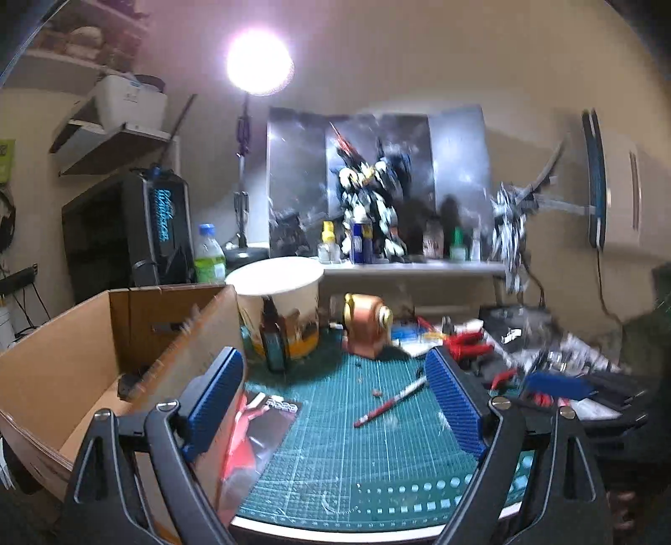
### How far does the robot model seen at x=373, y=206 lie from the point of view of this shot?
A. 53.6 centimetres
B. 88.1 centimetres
A.

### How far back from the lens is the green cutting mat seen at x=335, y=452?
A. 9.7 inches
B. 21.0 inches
A.

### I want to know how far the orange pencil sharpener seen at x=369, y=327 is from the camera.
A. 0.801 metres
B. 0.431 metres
B.

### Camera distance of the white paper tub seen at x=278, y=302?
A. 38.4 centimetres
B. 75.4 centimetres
A.

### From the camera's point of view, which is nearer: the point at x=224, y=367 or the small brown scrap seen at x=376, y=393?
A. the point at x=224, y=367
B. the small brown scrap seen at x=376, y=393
A.

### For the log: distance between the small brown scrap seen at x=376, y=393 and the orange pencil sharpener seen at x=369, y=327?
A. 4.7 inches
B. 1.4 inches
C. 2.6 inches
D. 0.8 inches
A.

